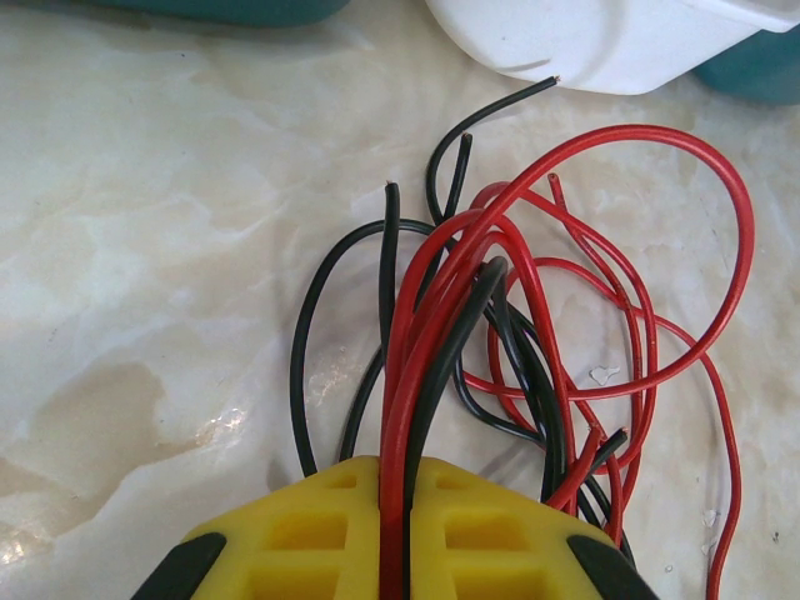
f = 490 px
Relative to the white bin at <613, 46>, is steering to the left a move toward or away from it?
away from
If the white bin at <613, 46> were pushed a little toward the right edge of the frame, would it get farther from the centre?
yes
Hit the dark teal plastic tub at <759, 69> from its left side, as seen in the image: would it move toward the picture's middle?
no
